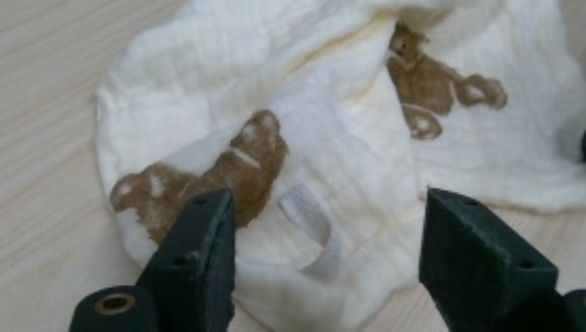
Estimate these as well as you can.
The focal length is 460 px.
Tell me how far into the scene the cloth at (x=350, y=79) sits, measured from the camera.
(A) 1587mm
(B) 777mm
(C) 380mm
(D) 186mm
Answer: (D) 186mm
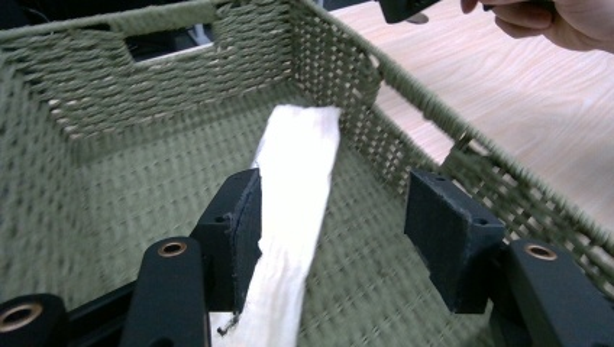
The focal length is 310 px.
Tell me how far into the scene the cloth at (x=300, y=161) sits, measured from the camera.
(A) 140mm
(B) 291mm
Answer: (B) 291mm
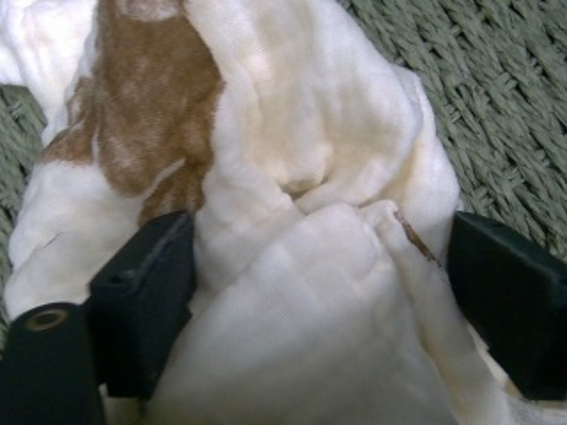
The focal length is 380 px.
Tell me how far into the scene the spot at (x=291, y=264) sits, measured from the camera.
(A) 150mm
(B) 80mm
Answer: (B) 80mm
